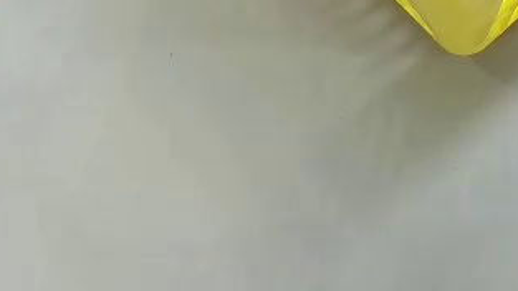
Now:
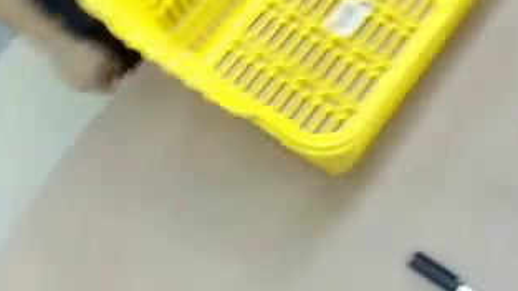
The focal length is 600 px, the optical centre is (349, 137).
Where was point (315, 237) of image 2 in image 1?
[373, 172]
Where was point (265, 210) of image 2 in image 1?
[288, 94]
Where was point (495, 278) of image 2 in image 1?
out of view
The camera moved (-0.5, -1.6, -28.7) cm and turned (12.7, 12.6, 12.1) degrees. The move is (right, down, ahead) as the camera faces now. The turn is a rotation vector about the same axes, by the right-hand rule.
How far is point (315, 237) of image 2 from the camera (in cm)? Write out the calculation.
Match in image 1: (373, 172)
Lens distortion: small
Corrected for the turn = (373, 172) rotated by (-12.7, -12.6, -12.1) degrees = (261, 319)
Parallax in y = 319 - 237 = 82 px
Pixels from centre = 319 - 137 = 182 px
Depth = (focal length * move down - pixels from centre * move ahead) / parallax = (600 * (-1.6) - 182 * (-28.7)) / 82 = (-960 - (-5223.4)) / 82 = 4263.4 / 82 = 52.0 cm
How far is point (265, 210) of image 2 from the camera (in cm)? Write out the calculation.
Match in image 1: (288, 94)
Lens distortion: small
Corrected for the turn = (288, 94) rotated by (-12.7, -12.6, -12.1) degrees = (155, 258)
Parallax in x = 155 - 265 = -110 px
Pixels from centre = 155 - 349 = -194 px
Depth = (focal length * move right - pixels from centre * move ahead) / parallax = (600 * (-0.5) - (-194) * (-28.7)) / (-110) = (-300 - 5567.8) / (-110) = -5867.8 / (-110) = 53.3 cm
